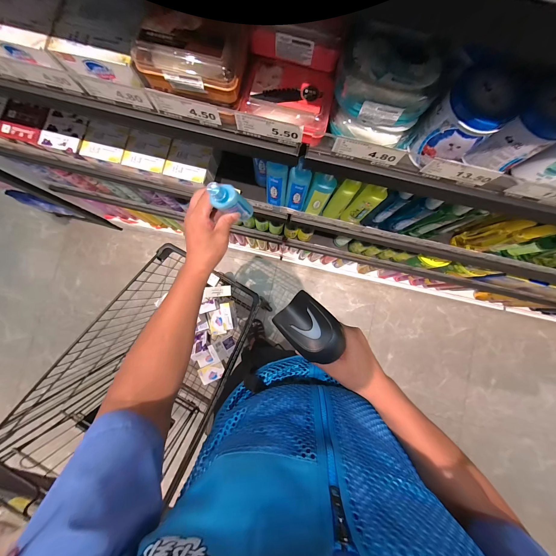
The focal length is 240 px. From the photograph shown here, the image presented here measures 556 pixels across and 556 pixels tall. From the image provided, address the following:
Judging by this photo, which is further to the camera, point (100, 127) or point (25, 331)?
point (25, 331)

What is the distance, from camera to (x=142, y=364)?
0.333 metres

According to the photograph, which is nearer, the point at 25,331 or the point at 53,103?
the point at 53,103

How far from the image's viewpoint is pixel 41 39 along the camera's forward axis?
0.274 metres

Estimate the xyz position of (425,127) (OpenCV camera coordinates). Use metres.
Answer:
(0.188, -0.192, 0.303)

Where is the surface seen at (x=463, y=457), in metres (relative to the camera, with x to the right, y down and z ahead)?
(0.250, 0.242, 0.319)

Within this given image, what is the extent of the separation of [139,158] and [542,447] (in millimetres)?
2250

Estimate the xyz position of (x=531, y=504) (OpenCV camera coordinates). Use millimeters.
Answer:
(1217, 1088, 1142)

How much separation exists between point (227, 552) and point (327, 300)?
119.3cm

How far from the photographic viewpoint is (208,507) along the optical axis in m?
0.203

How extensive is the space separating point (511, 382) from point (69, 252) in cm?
245.4

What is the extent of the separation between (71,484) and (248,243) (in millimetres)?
1036

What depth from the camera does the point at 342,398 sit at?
346 mm

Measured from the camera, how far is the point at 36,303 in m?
1.220

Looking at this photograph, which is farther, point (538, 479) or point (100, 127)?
point (538, 479)

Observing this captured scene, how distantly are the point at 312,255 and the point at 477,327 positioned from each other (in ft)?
3.324

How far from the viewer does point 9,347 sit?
1.227m

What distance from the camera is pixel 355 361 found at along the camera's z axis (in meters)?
0.334

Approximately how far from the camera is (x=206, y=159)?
550 mm

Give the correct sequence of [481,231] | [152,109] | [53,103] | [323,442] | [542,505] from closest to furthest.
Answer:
1. [323,442]
2. [152,109]
3. [53,103]
4. [481,231]
5. [542,505]

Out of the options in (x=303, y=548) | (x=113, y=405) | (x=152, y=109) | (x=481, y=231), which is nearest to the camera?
(x=303, y=548)

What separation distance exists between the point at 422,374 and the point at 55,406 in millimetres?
1534

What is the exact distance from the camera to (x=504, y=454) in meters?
1.216
